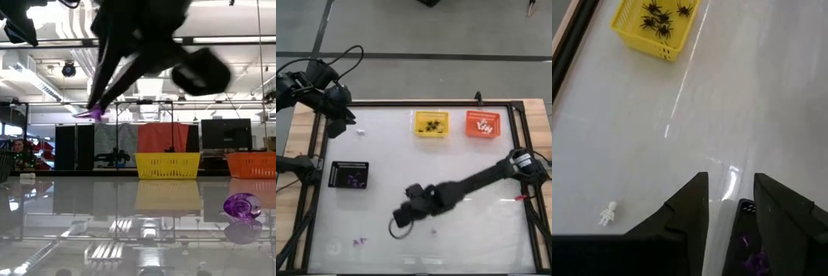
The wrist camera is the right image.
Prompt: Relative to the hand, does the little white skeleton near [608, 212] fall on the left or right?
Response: Left.

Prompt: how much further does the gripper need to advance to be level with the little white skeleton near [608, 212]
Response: About 7.9 inches.

